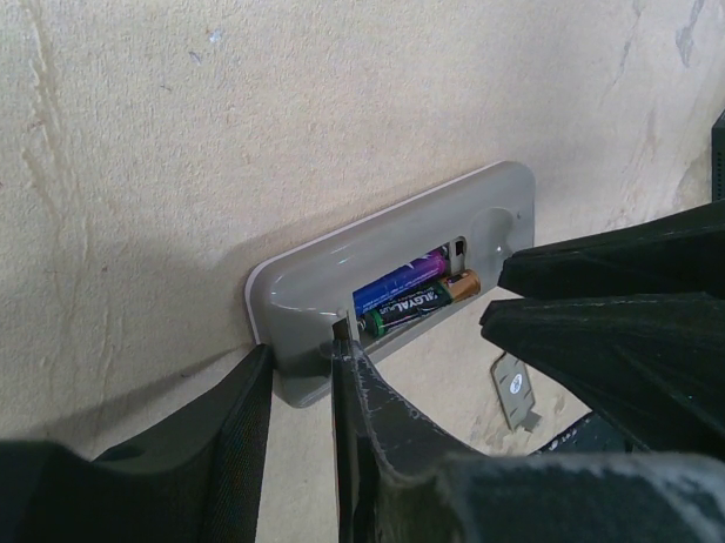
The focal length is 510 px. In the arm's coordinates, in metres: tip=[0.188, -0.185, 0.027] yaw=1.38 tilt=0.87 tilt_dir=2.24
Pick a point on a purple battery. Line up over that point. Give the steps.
Purple battery: at (402, 280)
Spot straight below the gripper: (307, 347)
Gap right in the image ≈ 0.037 m
Gap up in the image ≈ 0.015 m
Image right, in the arm's axes = (cos(yaw), sin(yaw)) = (cos(1.38), sin(1.38)) = (0.190, 0.982)
Image up, in the arm's axes = (-sin(yaw), cos(yaw)) = (-0.982, 0.190)
Move = gap right · image right + gap up · image up = 0.037 · (0.190, 0.982) + 0.015 · (-0.982, 0.190) = (-0.008, 0.039) m
Goal = tip + move = (0.188, -0.185) + (-0.008, 0.039) = (0.180, -0.146) m
Length of the move = √((-0.008)² + 0.039²) = 0.040 m
Already lined up (within 0.02 m)? 0.040 ≥ 0.02, so no
